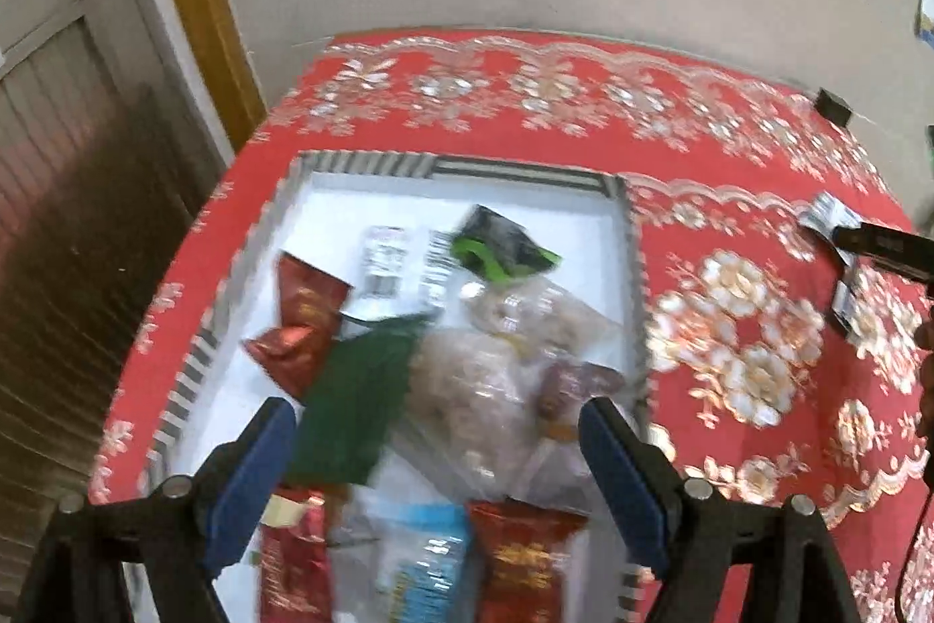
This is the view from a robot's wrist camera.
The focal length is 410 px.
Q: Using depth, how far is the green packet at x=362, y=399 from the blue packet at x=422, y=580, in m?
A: The distance is about 0.080 meters.
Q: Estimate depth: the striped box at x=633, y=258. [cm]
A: Somewhere near 20.8 centimeters.
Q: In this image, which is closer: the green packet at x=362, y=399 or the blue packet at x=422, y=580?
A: It looks like the blue packet is nearer.
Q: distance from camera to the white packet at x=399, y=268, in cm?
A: Looks like 22.4 centimeters.
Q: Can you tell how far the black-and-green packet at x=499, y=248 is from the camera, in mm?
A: I'd say 210 millimeters.
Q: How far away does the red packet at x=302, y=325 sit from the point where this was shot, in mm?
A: That's 193 millimeters.
